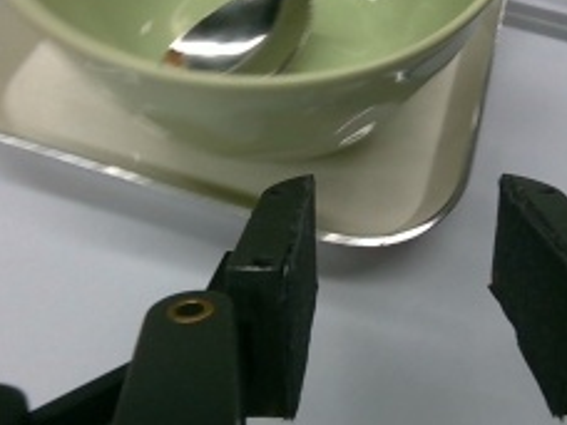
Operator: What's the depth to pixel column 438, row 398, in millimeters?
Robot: Roughly 135 millimeters.
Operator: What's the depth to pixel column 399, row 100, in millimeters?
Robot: Roughly 122 millimeters.
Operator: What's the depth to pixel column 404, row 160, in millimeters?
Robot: Roughly 165 millimeters.
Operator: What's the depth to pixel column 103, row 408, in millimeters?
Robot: Roughly 69 millimeters.
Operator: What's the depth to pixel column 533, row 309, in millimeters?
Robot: Roughly 79 millimeters.
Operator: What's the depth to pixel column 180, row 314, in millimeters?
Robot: Roughly 71 millimeters.
